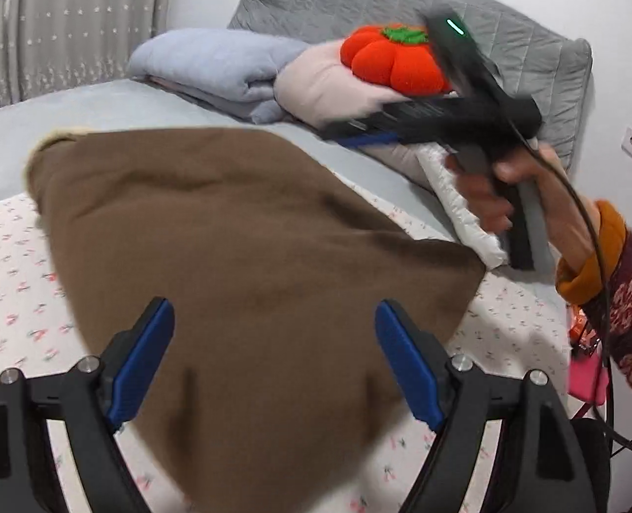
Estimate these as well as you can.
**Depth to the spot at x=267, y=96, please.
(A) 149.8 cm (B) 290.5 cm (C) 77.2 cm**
C

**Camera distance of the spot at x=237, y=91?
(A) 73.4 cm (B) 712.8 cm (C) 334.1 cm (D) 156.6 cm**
A

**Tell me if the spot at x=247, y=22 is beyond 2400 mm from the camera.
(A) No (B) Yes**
A

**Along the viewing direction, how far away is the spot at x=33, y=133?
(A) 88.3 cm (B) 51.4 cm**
B

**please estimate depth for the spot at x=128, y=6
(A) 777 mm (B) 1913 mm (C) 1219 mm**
C

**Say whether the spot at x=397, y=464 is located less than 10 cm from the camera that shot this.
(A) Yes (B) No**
B

